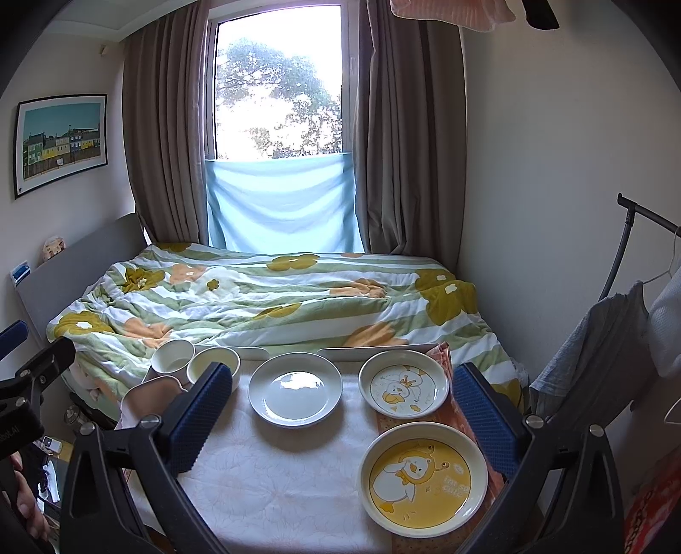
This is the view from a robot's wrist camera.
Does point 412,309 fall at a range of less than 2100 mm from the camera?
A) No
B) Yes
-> B
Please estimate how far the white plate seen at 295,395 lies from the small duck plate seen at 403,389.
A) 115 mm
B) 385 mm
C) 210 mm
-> C
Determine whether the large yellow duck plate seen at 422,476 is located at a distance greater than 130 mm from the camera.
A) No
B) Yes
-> B
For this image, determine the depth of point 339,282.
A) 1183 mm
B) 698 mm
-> A
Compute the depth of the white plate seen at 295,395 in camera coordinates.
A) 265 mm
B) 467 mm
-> B
